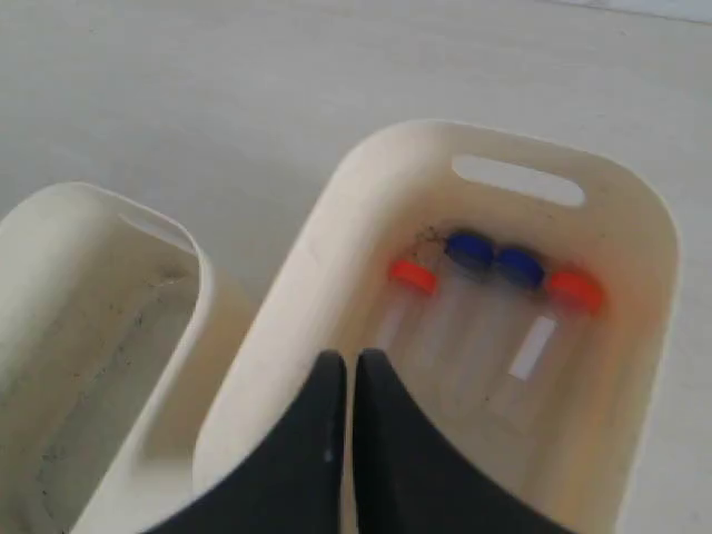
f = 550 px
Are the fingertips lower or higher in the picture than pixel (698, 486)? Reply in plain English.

The fingertips are higher in the picture.

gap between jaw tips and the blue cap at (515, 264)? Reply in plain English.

Straight-line range from the fingertips to the blue cap at (515, 264): 289 millimeters.

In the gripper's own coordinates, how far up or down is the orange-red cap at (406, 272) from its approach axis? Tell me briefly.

Go 89 millimeters down.

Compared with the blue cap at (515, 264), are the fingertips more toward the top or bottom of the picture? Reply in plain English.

The fingertips are closer to the bottom edge than the blue cap at (515, 264).

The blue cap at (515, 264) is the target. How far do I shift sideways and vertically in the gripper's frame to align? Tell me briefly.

It's 116 millimeters right and 76 millimeters down.

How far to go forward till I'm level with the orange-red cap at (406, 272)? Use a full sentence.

Depth-wise, along the approach, the orange-red cap at (406, 272) lies in front of the fingers by 271 millimeters.

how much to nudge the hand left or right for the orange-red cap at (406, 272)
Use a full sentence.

The side offset from the fingertips to the orange-red cap at (406, 272) works out to 42 millimeters right.

